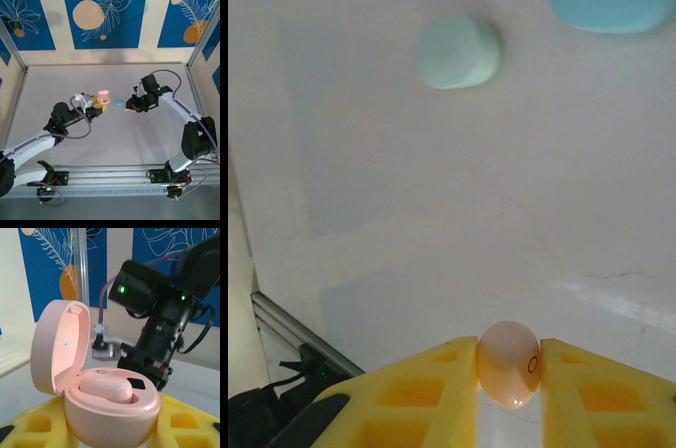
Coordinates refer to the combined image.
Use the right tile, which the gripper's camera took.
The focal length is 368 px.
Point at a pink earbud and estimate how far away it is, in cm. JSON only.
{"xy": [509, 371], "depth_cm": 8.0}
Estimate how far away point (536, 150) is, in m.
0.227
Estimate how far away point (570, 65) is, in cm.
20.1
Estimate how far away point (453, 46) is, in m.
0.216
